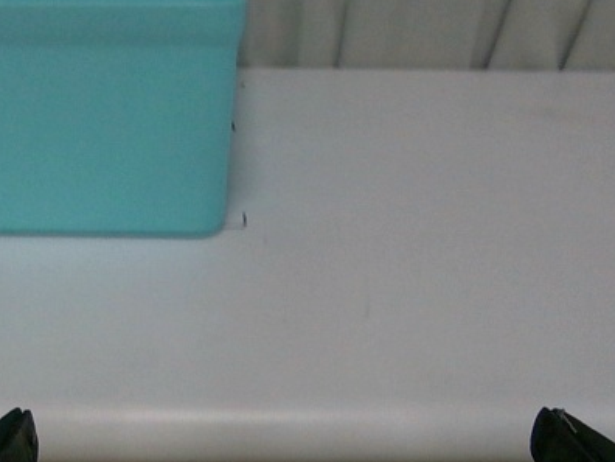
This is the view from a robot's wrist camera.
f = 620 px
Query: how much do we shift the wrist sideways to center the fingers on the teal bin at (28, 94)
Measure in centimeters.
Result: left by 9 centimeters
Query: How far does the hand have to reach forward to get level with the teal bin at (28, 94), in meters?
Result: about 0.20 meters
